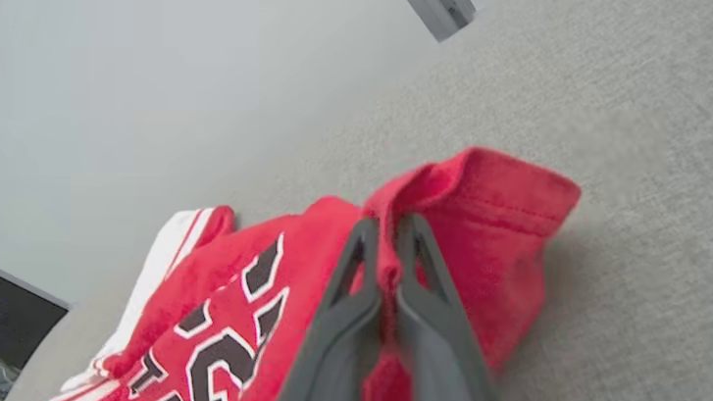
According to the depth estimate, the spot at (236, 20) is 24.8 inches from the camera.
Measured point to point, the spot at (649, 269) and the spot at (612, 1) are 6.5 inches apart.
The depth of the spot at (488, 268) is 5.1 inches.
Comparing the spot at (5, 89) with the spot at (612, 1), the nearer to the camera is the spot at (612, 1).
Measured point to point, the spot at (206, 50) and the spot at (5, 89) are 12.5 inches apart.
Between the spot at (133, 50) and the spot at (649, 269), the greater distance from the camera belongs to the spot at (133, 50).
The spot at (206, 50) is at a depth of 26.1 inches.
